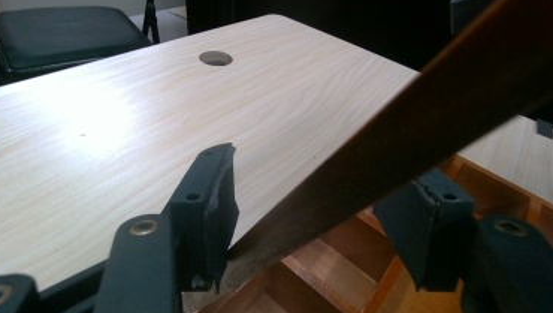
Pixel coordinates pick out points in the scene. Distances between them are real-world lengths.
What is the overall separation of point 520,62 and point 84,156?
0.335 metres

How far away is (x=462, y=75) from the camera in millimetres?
34

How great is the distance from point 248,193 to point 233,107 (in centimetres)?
13.9

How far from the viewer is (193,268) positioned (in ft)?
0.251

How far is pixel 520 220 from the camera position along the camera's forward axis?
6.8cm

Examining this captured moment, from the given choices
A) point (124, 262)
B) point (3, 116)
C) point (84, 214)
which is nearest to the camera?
point (124, 262)

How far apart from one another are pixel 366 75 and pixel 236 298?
16.40 inches

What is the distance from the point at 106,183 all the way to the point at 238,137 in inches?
5.36

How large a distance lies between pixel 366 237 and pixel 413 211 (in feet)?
0.559

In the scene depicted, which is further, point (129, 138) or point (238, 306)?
point (129, 138)

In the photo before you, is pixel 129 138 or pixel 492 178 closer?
pixel 492 178

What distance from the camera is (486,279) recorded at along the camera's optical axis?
63 millimetres

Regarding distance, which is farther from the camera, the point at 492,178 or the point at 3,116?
the point at 3,116

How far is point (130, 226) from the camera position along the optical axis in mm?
67

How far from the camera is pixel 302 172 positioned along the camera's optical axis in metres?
0.325

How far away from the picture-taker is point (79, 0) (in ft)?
5.056

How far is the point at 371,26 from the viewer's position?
0.977 metres

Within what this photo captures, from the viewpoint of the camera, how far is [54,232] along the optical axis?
9.43 inches

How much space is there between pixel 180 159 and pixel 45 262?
0.438 feet

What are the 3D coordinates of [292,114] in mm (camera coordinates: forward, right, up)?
(400, 19, 52)

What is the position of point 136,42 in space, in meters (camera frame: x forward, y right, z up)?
(0.994, -0.435, 0.354)

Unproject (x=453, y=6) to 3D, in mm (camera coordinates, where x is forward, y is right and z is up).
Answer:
(227, 126, 106)

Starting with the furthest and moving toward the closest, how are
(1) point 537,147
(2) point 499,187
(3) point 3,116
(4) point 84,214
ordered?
(1) point 537,147
(3) point 3,116
(2) point 499,187
(4) point 84,214
